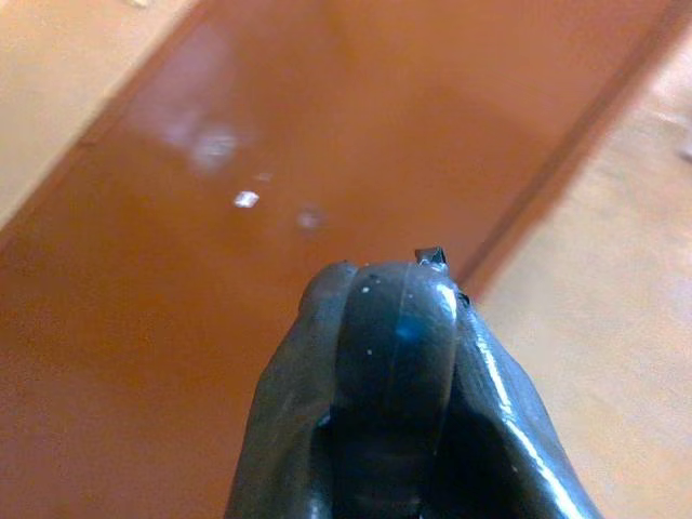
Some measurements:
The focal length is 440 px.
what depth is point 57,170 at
approximately 927 millimetres

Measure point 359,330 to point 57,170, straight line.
approximately 1080 millimetres

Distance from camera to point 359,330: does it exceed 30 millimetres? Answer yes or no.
yes

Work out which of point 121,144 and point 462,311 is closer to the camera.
point 462,311

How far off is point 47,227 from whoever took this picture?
approximately 912 millimetres

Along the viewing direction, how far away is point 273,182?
approximately 833 millimetres

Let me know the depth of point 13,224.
approximately 924 millimetres

